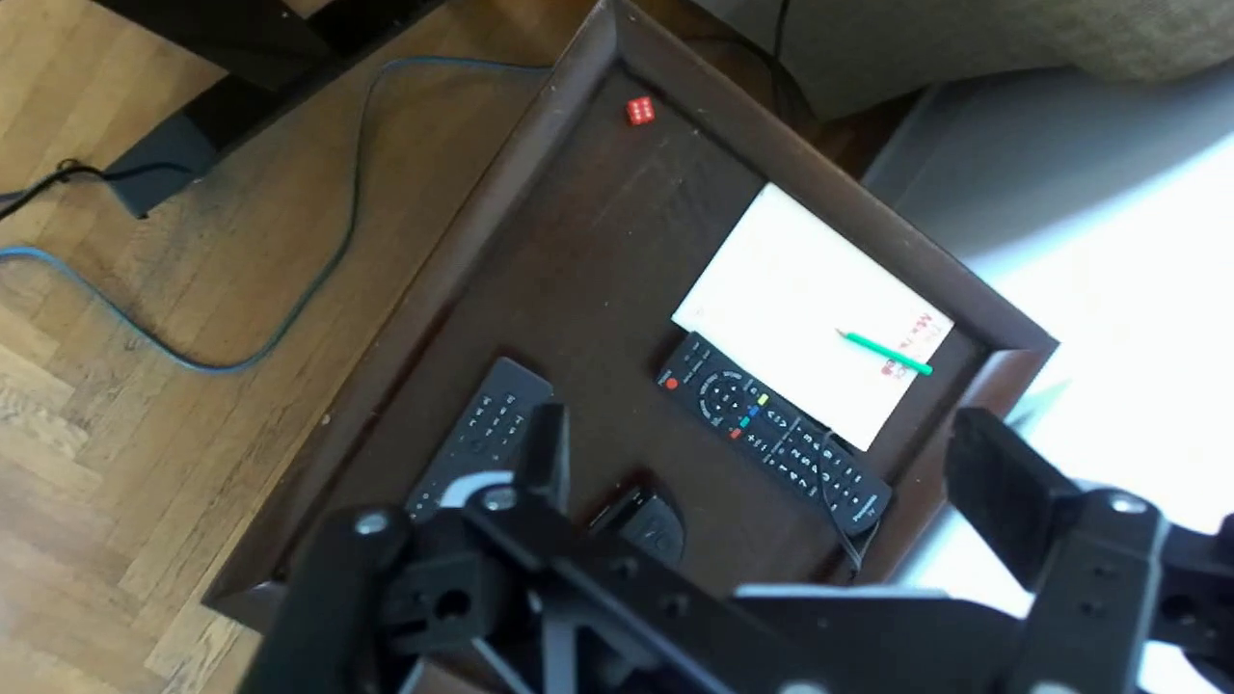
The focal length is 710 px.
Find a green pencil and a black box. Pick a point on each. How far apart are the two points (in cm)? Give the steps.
Green pencil: pixel (886, 353), depth ≈ 54.5 cm
Black box: pixel (660, 526), depth ≈ 51.8 cm
Offset across the image ≈ 21.6 cm
Depth offset = 54.5 - 51.8 = 2.7 cm
Total distance = sqrt(offset across the image^2 + depth offset^2) = sqrt(21.6^2 + 2.7^2) = 21.8 cm
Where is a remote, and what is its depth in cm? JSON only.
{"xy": [775, 435], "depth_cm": 53.7}
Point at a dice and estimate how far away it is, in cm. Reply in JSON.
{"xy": [640, 110], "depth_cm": 49.1}
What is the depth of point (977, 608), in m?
0.09
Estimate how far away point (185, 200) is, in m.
1.07
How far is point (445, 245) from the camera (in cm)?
47.6
